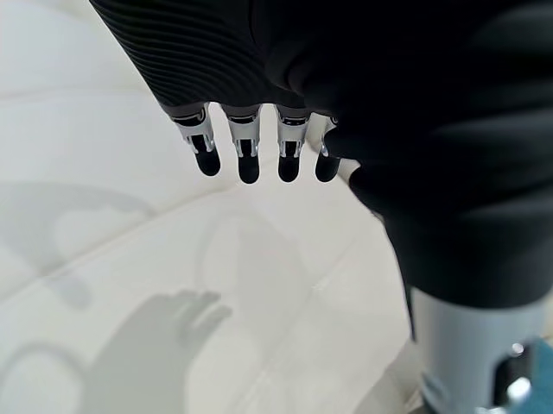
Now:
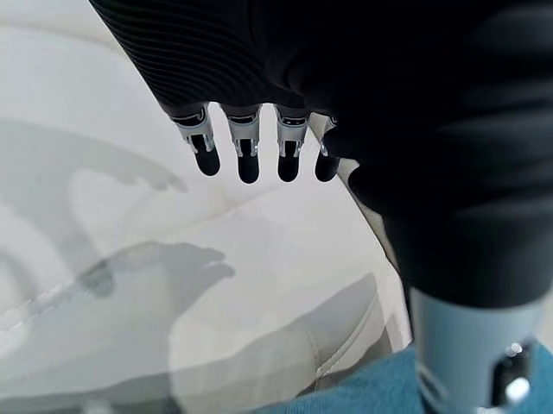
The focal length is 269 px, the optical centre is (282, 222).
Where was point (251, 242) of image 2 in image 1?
[336, 309]
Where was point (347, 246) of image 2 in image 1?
hidden
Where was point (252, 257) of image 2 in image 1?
[340, 321]
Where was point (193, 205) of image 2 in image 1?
[293, 292]
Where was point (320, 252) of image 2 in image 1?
[386, 301]
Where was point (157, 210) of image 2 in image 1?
[274, 304]
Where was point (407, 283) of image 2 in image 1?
on the gripper
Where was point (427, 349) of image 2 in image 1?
on the gripper
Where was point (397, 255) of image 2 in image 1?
on the gripper
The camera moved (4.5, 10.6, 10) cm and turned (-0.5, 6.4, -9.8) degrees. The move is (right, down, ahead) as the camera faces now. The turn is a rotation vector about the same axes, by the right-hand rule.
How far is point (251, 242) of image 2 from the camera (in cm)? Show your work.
In image 1: (336, 309)
Lens distortion: small
Without the rotation = (336, 309) rotated by (0.5, -6.4, 9.8) degrees = (290, 311)
Parallax in y = 311 - 242 = 69 px
Pixels from centre = 311 - 222 = 89 px
Depth = (focal length × move down - pixels from centre × move ahead) / parallax = (269 × 10.6 - 89 × 10) / 69 = (2851.4 - 890) / 69 = 1961.4 / 69 = 28.4 cm
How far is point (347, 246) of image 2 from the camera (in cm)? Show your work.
In image 1: hidden, so can't triangulate
Depth ≈ 38.5 cm
